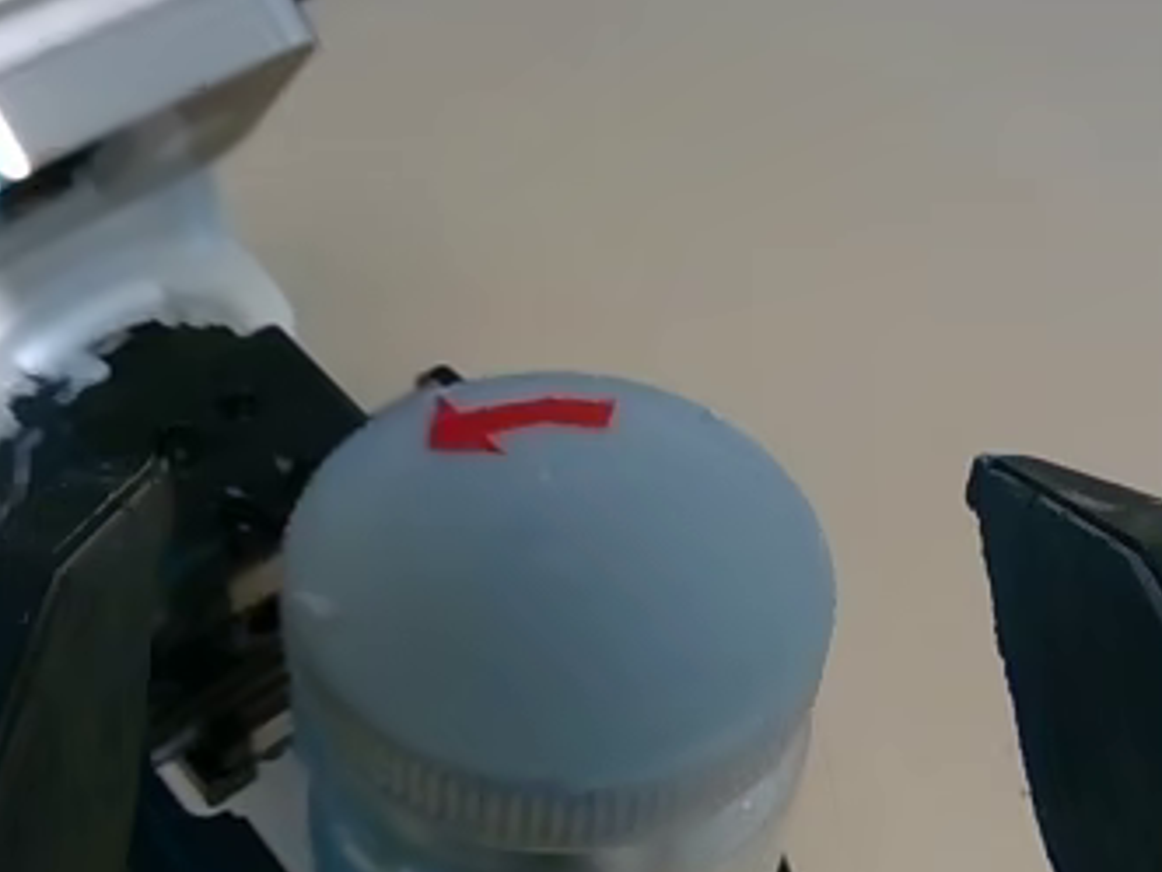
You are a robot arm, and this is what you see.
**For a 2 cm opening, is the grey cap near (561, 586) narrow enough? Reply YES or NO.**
NO

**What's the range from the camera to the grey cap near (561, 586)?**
roughly 12.6 cm

